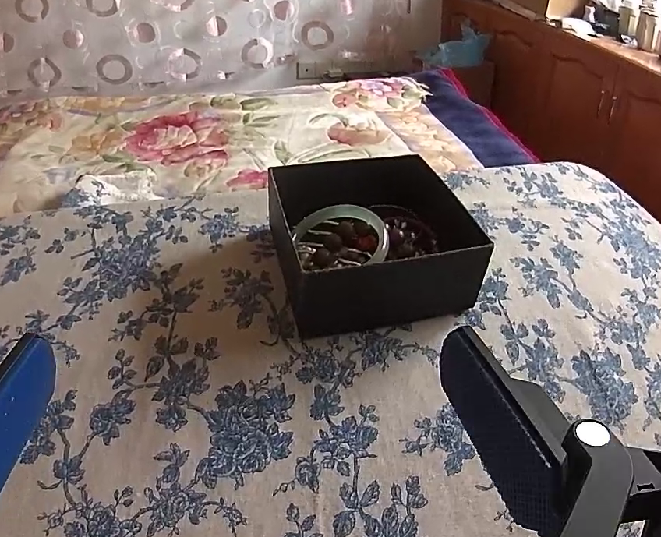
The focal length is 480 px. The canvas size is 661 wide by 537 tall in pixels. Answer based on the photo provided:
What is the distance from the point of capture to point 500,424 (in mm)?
88

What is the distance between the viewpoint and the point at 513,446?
0.083m

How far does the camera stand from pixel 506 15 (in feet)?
5.557

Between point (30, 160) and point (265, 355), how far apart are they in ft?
3.291

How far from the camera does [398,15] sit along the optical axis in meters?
2.035

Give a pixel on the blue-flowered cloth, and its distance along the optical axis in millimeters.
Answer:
[250,449], 243 millimeters

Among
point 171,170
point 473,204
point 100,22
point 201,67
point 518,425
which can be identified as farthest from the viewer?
point 201,67

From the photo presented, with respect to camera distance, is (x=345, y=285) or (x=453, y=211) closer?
(x=345, y=285)

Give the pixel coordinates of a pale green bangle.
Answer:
[342, 231]

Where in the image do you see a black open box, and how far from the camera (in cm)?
[394, 284], 29.4 cm

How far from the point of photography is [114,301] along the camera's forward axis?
0.318m

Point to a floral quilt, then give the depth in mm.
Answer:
(218, 136), 1171 mm

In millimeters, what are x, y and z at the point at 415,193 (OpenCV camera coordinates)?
(72, -61, 395)

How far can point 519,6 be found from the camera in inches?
64.46

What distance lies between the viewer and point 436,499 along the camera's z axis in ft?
0.742

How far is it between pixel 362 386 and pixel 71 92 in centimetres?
212.4

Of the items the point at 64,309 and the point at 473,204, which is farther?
the point at 473,204

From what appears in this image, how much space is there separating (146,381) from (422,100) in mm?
1334

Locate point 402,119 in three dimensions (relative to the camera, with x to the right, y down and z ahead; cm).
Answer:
(21.3, -41.4, 130.8)

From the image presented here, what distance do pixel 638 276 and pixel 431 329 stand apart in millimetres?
216

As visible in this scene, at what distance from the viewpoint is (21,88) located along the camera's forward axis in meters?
1.727
